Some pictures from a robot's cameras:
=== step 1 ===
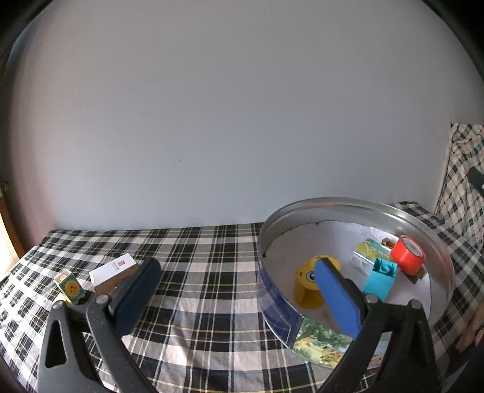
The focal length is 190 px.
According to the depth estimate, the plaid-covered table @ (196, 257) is 11.0 inches from the camera.
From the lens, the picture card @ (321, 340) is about 3.7 inches away.
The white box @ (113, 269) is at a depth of 8.3 inches.
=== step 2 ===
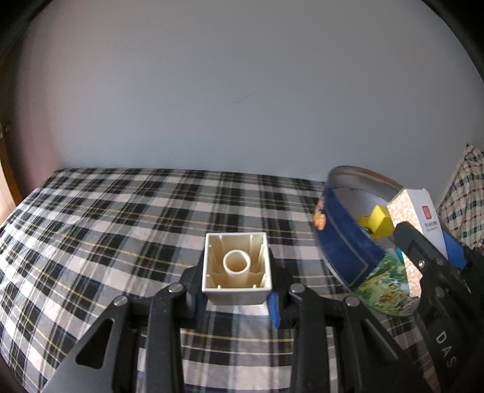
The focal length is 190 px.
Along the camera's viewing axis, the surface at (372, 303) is 5.2 inches out.
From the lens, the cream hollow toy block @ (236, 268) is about 3.6 inches away.
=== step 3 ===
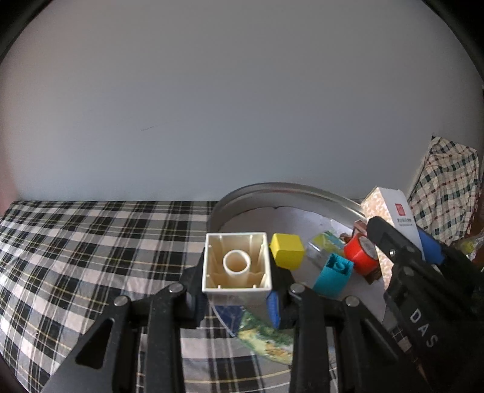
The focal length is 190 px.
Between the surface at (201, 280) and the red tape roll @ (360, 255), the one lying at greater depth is the red tape roll @ (360, 255).
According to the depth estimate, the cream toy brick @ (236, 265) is 3.6 inches from the camera.
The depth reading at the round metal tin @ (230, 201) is 9.8 inches.
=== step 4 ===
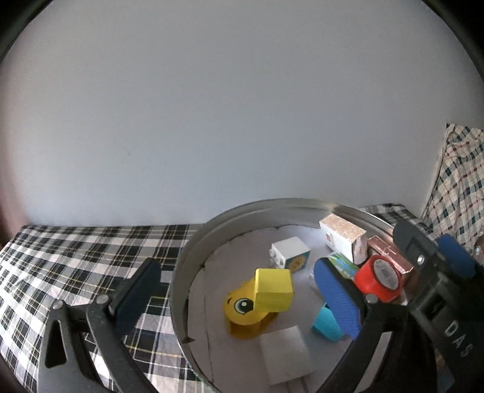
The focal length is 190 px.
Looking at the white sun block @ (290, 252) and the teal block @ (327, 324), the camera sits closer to the teal block.
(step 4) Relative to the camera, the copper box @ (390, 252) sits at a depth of 6.1 inches.
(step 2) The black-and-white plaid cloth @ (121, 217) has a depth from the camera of 8.9 inches.
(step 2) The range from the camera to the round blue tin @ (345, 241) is 6.4 inches.
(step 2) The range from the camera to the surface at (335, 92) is 10.3 inches.
